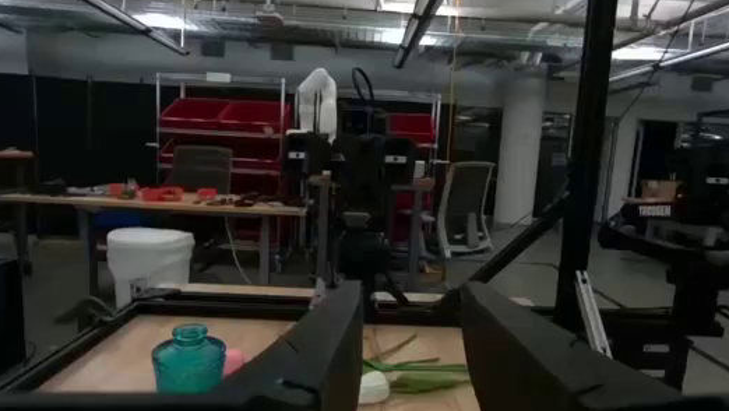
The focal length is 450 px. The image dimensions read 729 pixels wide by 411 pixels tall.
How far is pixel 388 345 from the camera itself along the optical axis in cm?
67.8

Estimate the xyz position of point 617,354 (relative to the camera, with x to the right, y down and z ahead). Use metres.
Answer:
(0.444, 0.260, 0.762)

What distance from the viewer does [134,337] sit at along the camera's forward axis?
669mm

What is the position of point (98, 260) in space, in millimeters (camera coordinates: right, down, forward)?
(-1857, 388, 3176)

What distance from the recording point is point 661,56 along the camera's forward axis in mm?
4806

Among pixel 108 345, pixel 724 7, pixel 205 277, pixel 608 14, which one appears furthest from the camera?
pixel 724 7

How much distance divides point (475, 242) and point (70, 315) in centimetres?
266.6

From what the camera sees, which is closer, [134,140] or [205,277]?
[205,277]

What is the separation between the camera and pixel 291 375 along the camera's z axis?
0.203 ft

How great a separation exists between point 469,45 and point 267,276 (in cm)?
363.3

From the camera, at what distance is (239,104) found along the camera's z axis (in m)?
3.83

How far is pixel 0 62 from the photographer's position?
4823 millimetres

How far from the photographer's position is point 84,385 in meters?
0.53

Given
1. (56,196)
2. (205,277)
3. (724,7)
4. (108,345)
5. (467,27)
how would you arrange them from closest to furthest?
1. (108,345)
2. (56,196)
3. (205,277)
4. (724,7)
5. (467,27)

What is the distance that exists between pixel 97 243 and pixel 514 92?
4.51m

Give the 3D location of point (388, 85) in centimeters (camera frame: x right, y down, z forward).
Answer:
(29.0, -138.3, 531.9)

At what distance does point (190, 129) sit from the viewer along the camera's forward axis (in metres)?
3.73

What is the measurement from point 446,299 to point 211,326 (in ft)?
1.29

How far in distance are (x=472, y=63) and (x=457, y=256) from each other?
2969 mm

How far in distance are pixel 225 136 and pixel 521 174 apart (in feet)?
11.14

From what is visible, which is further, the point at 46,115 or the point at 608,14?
the point at 46,115

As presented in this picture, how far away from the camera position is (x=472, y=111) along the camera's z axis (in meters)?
5.33

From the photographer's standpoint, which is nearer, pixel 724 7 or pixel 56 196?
pixel 56 196
